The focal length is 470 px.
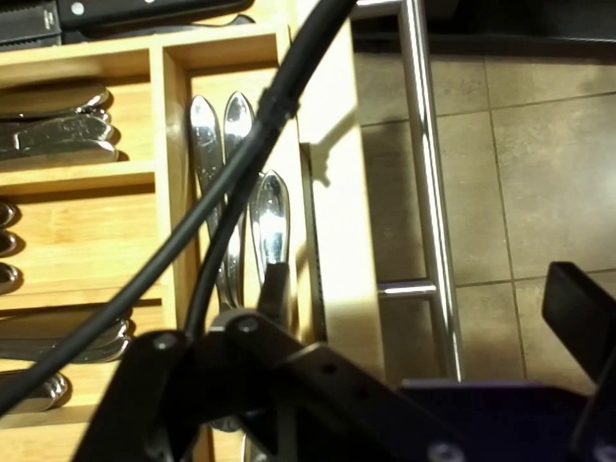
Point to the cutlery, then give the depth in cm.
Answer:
(271, 211), 22.2 cm

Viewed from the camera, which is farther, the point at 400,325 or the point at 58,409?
the point at 400,325

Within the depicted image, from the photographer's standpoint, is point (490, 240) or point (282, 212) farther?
point (490, 240)

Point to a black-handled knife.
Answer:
(155,8)

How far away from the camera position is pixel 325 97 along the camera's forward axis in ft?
0.77

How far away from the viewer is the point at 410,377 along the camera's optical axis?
918mm

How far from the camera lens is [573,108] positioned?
916 mm

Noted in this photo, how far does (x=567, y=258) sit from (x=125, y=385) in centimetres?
97.0

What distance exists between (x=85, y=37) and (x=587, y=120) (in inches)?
37.10

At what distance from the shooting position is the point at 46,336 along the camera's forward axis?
0.25 m

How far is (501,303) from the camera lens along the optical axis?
90.7 cm

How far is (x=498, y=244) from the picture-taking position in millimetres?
917

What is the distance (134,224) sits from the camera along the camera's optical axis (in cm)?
25.2

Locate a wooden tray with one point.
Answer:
(174, 211)

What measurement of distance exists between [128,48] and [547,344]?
91.1 centimetres

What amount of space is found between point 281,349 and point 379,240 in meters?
0.86

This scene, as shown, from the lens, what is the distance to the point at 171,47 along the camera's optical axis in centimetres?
23.5

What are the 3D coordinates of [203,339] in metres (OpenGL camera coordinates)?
(-0.026, -0.027, -0.118)

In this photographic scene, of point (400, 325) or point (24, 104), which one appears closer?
point (24, 104)

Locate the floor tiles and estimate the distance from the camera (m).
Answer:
(591, 179), 0.902 m

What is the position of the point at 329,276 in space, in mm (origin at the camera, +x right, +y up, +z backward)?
(11, -22, -230)
